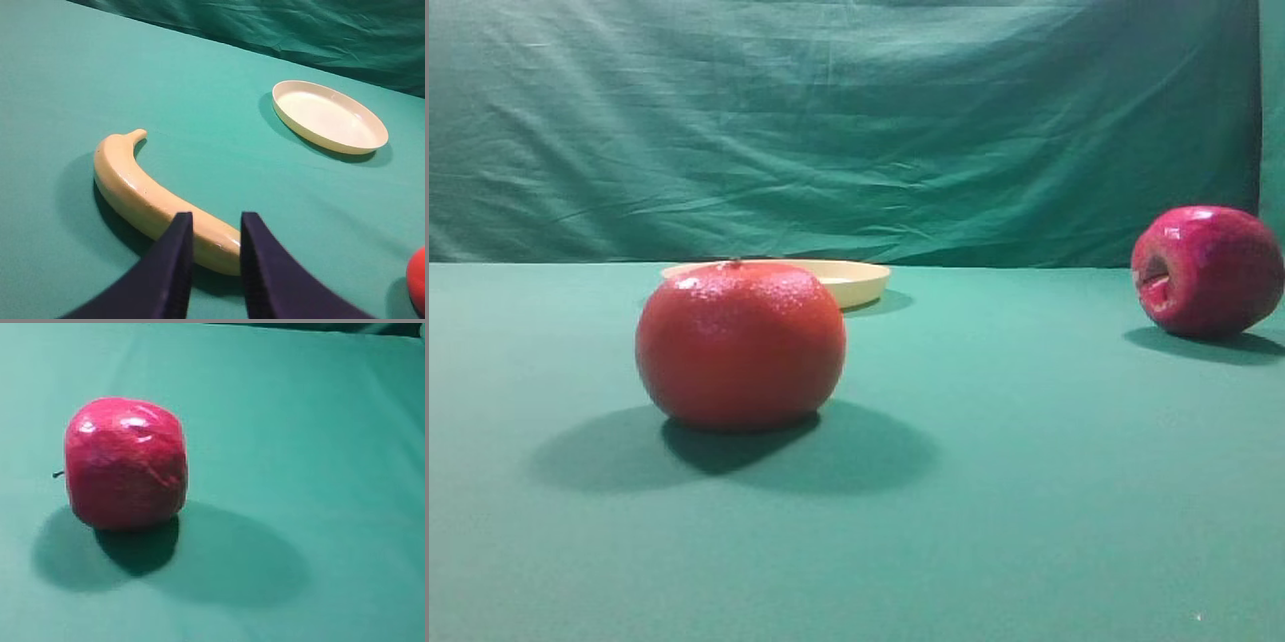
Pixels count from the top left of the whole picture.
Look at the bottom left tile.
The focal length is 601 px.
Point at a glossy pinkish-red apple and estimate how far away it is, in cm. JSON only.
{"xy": [127, 461], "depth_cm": 32.5}
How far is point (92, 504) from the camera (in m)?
0.337
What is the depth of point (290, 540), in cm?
37.7
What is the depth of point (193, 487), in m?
0.418
